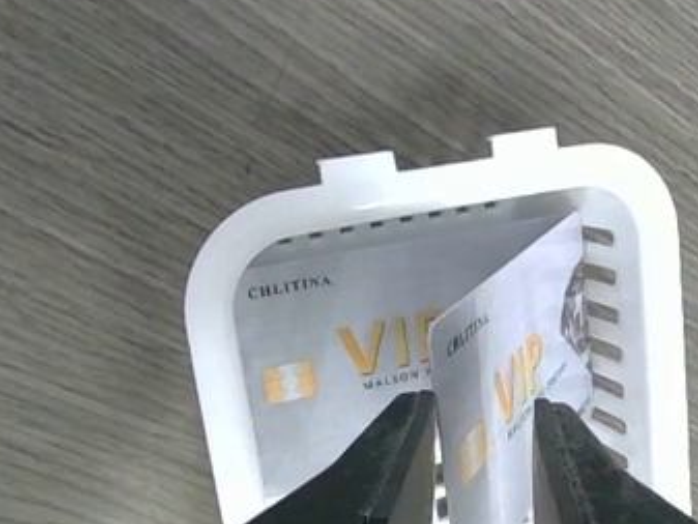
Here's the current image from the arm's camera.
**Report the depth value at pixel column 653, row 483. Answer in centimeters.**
20 cm or so.

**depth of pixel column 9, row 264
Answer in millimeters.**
It's 196 mm away.

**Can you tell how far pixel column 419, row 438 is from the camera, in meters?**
About 0.12 m.

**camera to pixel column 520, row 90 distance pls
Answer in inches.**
Looks like 9 in.

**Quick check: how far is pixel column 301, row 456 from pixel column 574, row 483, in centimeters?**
About 12 cm, straight-line.

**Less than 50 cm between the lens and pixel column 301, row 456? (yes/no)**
yes

